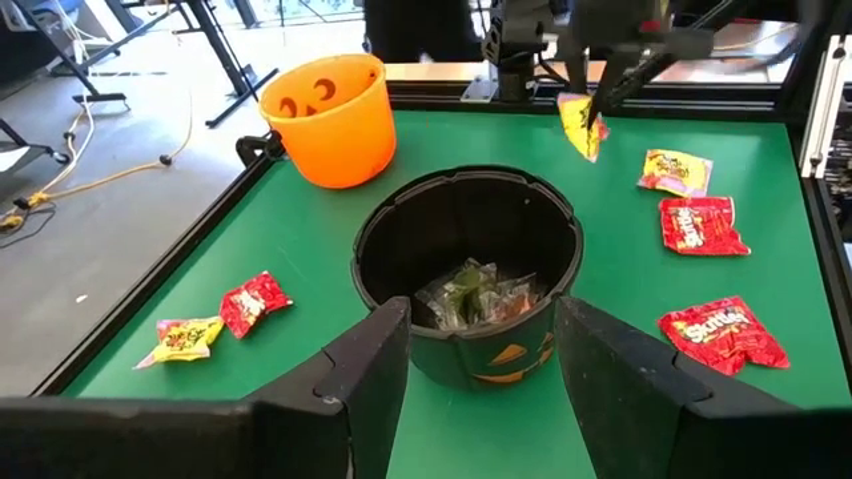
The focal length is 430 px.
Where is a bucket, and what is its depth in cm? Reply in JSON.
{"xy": [333, 148], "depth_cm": 54.9}
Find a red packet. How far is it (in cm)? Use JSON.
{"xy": [249, 301], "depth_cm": 49.3}
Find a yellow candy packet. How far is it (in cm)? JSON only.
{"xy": [184, 334], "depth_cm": 47.0}
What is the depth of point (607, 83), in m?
0.396
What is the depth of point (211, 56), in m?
3.632
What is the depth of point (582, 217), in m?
0.499
